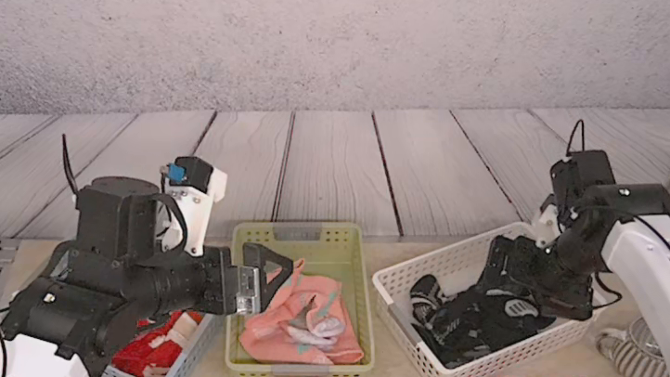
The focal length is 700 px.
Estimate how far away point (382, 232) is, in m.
1.264
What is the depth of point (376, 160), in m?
1.154
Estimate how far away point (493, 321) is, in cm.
104.7
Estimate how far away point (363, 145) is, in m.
1.131
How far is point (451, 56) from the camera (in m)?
1.015
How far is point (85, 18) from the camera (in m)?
0.967
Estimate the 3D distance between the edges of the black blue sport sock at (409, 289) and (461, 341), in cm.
11.1
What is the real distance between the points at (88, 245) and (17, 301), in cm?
7.0
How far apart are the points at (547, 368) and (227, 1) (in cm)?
70.3
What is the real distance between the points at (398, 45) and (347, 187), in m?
0.262
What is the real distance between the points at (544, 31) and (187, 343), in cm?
67.2
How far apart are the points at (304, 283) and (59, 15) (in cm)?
51.5
